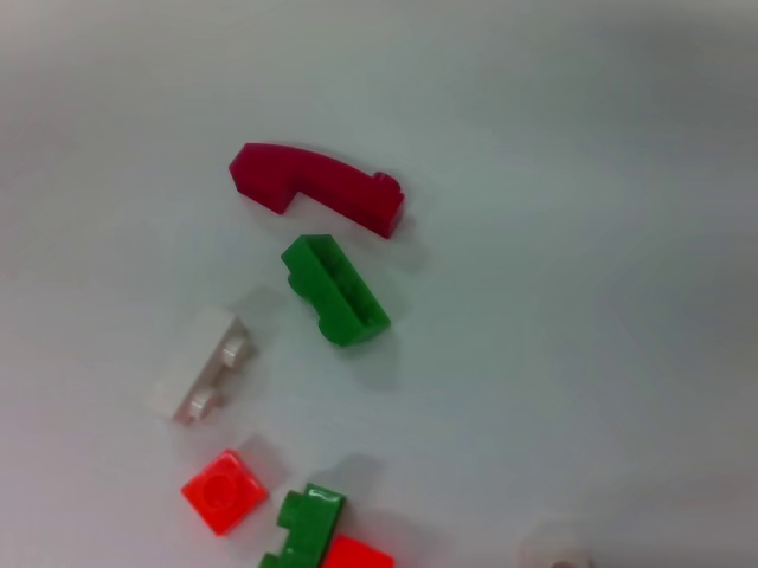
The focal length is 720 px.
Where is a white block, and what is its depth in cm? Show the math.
Position in the image: (203, 368)
Edges: (164, 418), (236, 316)
Apparent size = sqrt((236 - 164)^2 + (418 - 316)^2) = 125 px
True size: about 3.1 cm
Depth = focal length * true size / apparent size = 720 * 3.1 / 125 = 17.9 cm
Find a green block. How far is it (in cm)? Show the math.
Position in the image: (336, 291)
Edges: (296, 239), (366, 341)
Apparent size = sqrt((366 - 296)^2 + (341 - 239)^2) = 124 px
True size: about 3.4 cm
Depth = focal length * true size / apparent size = 720 * 3.4 / 124 = 19.7 cm
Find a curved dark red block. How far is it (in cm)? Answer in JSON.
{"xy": [316, 189], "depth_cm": 20.7}
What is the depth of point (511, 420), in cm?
19.8
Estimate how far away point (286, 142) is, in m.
0.221
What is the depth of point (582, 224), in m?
0.215
